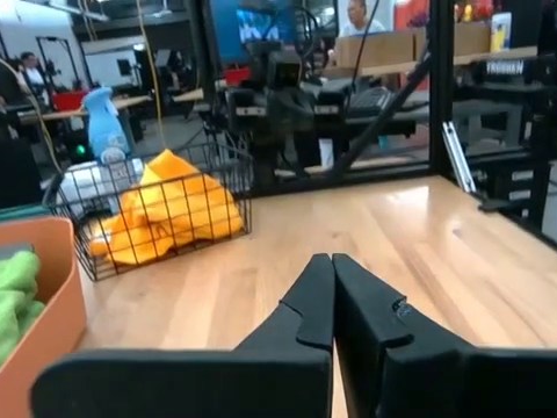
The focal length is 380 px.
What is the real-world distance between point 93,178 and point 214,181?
282mm

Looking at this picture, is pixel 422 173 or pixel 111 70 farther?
pixel 111 70

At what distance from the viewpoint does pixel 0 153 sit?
373.7cm

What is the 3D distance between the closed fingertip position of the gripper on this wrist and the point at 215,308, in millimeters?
361

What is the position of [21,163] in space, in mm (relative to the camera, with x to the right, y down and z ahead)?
(-2514, -448, 3788)

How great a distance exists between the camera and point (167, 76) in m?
5.170

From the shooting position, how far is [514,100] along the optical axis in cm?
72.7

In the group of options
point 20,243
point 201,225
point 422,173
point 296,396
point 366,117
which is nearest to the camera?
point 296,396

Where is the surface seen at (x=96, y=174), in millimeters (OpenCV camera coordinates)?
(-340, -64, 721)

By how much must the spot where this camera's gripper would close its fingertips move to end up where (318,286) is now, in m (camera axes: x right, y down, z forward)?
(-0.007, -0.003, -0.027)

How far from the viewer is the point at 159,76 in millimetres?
5145

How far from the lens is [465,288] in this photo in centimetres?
40.7

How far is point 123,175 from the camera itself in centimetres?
68.9

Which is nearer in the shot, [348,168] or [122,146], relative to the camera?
[122,146]

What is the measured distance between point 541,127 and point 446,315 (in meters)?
0.601

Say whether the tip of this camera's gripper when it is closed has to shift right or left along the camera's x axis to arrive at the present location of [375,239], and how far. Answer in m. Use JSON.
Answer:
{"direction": "right", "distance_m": 0.126}

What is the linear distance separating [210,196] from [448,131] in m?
0.478

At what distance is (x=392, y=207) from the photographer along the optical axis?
65.3cm

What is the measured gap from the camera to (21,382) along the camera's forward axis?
11.51 inches

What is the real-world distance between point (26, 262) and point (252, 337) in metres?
0.418

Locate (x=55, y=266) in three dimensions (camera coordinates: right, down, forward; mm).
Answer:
(-254, 66, 438)

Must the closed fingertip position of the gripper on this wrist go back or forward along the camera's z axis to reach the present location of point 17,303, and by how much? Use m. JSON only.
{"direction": "forward", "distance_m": 0.241}

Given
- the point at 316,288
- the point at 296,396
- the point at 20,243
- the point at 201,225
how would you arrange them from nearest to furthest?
the point at 296,396, the point at 316,288, the point at 20,243, the point at 201,225

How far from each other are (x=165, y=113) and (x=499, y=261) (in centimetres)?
506.2

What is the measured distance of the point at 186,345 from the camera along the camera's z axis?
390mm

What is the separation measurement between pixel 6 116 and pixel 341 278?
4777mm

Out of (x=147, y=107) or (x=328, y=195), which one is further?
(x=147, y=107)
